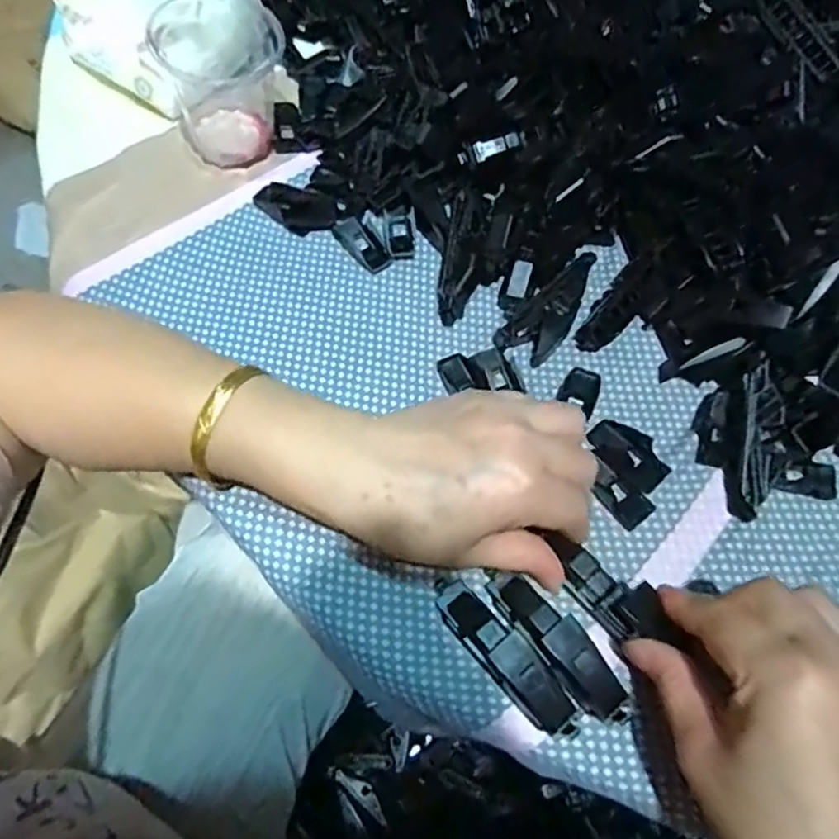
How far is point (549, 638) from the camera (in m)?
0.27
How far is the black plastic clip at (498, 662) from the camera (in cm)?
27.4
